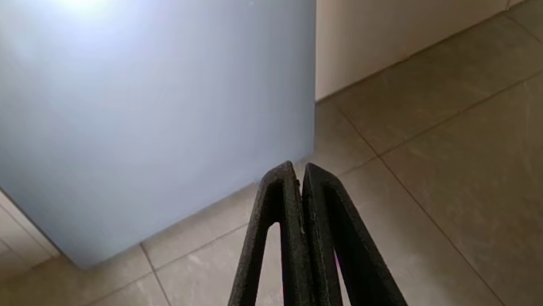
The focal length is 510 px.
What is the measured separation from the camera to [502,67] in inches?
53.63

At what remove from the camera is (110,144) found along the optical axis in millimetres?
880

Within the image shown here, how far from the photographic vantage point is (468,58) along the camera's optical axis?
1.38 meters

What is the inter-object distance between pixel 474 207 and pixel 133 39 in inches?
32.10

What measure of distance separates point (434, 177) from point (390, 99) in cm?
24.5

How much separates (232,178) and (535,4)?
0.99 metres

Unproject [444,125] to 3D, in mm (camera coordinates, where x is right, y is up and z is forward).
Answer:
(421, 65, 1279)

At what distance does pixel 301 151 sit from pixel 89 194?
499 millimetres

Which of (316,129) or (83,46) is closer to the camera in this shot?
(83,46)

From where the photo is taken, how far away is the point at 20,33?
2.189 ft

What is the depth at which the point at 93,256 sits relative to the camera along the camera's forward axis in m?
1.07

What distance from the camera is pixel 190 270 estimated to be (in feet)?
3.67

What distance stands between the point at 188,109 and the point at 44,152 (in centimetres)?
25.0

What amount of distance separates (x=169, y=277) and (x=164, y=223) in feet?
0.39

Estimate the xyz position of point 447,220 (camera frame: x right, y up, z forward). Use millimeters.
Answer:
(389, -150, 1141)

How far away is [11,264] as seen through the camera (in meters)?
1.08

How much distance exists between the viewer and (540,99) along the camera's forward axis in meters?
1.30

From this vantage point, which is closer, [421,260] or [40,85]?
[40,85]

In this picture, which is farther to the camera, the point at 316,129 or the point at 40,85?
the point at 316,129

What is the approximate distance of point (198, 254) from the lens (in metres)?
1.14

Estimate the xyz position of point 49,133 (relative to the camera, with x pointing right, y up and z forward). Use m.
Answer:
(-0.347, 0.030, 0.796)
